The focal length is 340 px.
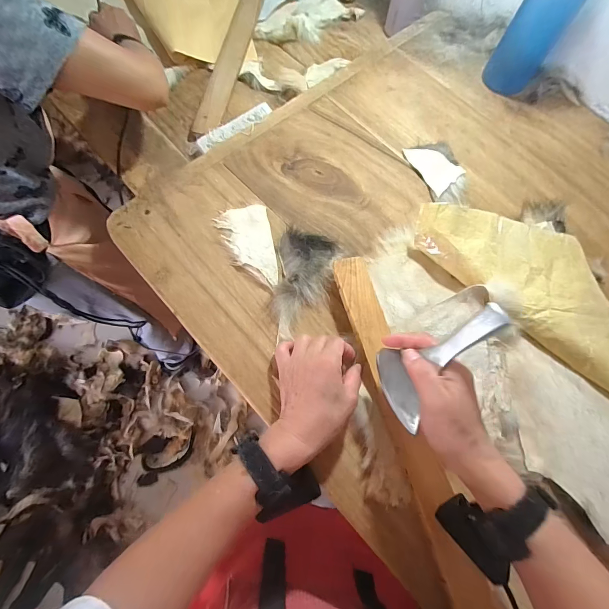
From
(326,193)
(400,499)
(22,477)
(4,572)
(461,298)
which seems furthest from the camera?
(22,477)

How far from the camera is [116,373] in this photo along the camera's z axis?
54.16 inches

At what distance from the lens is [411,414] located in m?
0.34

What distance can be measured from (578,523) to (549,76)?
0.70m

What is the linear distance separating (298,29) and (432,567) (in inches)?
35.70

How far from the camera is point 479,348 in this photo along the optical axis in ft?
1.41

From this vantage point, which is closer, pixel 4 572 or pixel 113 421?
pixel 4 572

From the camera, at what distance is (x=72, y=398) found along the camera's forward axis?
1294mm

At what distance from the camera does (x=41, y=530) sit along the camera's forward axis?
109.4 cm

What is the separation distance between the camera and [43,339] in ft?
4.72

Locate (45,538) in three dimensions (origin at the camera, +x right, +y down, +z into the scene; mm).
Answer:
(-814, 735, 1079)

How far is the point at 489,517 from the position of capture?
0.957ft

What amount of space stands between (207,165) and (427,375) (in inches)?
17.52

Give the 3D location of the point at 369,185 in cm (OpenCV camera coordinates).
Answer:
(10.1, -18.4, 53.2)

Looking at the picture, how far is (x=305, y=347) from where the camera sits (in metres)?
0.41

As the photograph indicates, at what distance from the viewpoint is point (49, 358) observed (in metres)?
1.38

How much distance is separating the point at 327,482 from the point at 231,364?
0.18 m

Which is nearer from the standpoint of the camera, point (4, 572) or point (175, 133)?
point (175, 133)

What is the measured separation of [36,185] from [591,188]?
0.88 m

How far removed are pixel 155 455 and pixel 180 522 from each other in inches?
45.46

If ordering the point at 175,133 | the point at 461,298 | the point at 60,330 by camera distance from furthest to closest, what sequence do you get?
the point at 60,330 → the point at 175,133 → the point at 461,298

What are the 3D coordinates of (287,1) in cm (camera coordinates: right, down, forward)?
(-3.7, -64.5, 73.2)

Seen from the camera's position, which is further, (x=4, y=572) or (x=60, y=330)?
(x=60, y=330)
